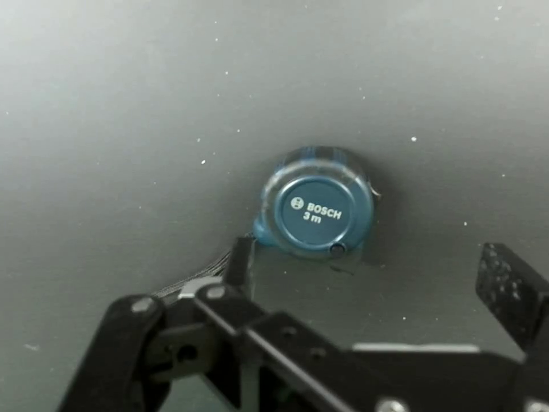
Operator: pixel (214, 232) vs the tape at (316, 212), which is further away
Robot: Pixel (214, 232).
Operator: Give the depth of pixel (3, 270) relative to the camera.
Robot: The camera is 28.9 cm from pixel (3, 270).
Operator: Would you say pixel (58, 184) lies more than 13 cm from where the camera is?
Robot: yes
